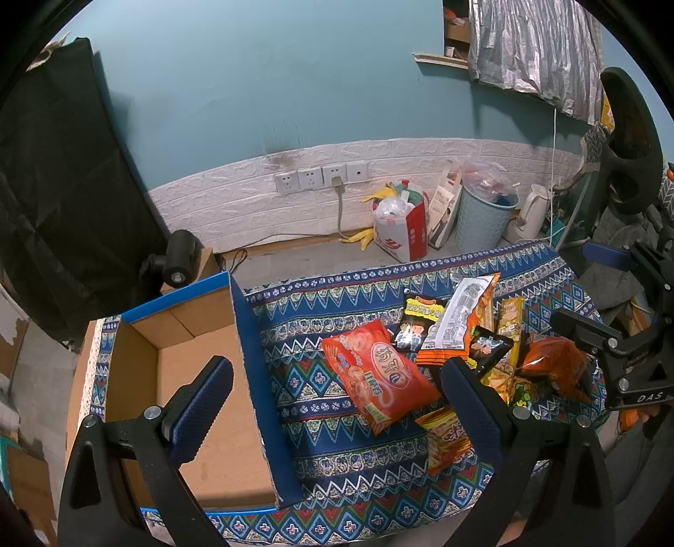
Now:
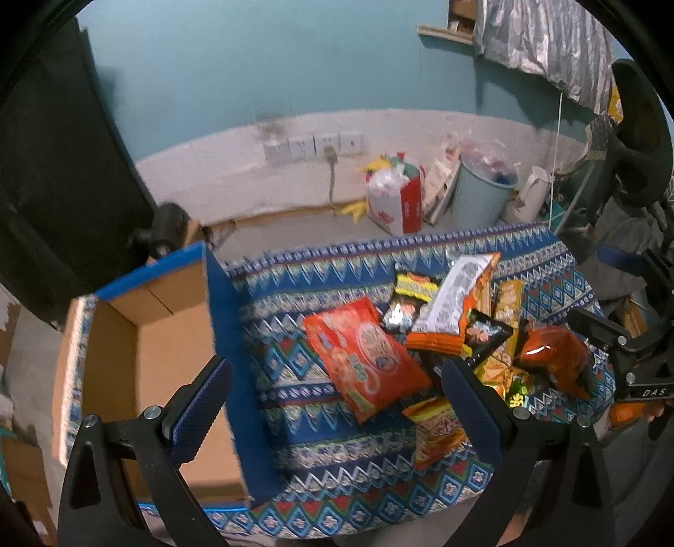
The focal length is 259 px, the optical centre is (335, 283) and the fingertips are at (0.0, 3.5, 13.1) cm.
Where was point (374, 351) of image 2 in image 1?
[387, 368]
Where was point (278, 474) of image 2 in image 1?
[300, 483]
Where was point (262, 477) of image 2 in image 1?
[287, 486]
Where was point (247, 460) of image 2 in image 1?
[275, 471]
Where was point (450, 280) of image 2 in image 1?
[455, 301]
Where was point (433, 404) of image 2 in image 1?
[442, 412]
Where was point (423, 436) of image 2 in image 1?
[434, 443]
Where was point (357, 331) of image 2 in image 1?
[371, 351]
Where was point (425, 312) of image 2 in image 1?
[433, 331]
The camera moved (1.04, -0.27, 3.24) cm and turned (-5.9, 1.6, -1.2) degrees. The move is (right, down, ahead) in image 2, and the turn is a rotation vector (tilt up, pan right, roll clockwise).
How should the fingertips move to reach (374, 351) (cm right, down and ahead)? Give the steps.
In image 1: (387, 368)
Lens distortion: too large to triangulate
Estimated depth ≈ 30.4 cm
Right of the camera ≈ 4.8 cm
Down from the camera ≈ 8.3 cm
From the fingertips = (right, down, depth) − fingertips = (4.8, 8.3, 30.4) − (0.0, 3.5, 13.1) = (4.8, 4.8, 17.3) cm
Between the fingers? no
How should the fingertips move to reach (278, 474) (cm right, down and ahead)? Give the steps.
In image 1: (300, 483)
Lens distortion: too large to triangulate
Estimated depth ≈ 22.8 cm
Right of the camera ≈ -6.4 cm
Down from the camera ≈ 21.5 cm
From the fingertips = (right, down, depth) − fingertips = (-6.4, 21.5, 22.8) − (0.0, 3.5, 13.1) = (-6.4, 18.0, 9.7) cm
Between the fingers? no
